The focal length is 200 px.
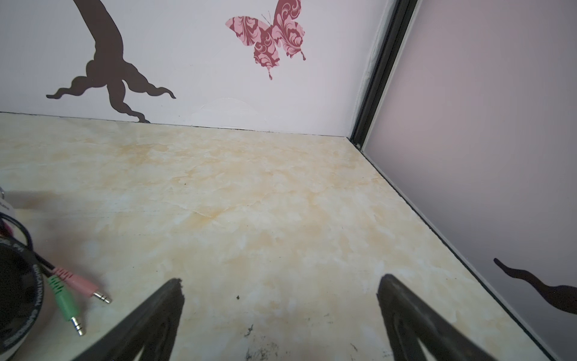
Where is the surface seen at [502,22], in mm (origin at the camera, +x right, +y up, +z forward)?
(314, 194, 284)

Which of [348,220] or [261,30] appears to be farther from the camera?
[261,30]

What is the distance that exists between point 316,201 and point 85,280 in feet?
0.879

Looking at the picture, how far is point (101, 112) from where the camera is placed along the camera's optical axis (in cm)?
46.3

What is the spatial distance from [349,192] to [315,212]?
86mm

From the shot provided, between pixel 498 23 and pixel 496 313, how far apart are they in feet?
1.166

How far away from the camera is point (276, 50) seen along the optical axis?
1.545ft

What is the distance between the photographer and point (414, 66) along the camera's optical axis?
1.386ft

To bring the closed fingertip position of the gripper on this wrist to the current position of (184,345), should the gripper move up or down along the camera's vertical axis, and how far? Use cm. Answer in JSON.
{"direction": "down", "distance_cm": 7.7}

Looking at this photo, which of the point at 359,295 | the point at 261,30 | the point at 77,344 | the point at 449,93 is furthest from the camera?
the point at 261,30

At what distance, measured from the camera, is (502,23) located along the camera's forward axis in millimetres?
284

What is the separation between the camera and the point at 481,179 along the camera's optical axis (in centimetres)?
30.1

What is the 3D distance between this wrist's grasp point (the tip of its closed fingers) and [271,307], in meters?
0.116

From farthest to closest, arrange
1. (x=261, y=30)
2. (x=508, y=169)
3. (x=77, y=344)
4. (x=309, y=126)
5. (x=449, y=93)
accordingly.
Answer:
(x=309, y=126), (x=261, y=30), (x=449, y=93), (x=508, y=169), (x=77, y=344)

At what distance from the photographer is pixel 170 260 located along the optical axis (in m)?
0.210

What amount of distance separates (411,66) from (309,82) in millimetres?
224

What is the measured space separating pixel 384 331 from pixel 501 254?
228 millimetres

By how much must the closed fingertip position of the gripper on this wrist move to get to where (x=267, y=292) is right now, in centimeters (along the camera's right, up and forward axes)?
(-1.2, -6.0, 10.3)

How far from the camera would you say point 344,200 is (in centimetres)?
32.9

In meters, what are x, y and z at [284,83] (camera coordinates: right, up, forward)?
(0.010, 0.205, 0.508)

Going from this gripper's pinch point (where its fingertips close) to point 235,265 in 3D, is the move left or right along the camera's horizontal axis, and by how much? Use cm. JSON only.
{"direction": "left", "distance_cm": 4.6}

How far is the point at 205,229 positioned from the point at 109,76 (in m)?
0.428

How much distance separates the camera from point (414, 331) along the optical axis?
72 mm

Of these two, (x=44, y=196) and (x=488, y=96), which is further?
(x=488, y=96)

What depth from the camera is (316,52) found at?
0.487 m

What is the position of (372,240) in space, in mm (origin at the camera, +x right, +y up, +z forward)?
(123, -87, 269)

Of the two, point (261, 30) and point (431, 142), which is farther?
point (261, 30)
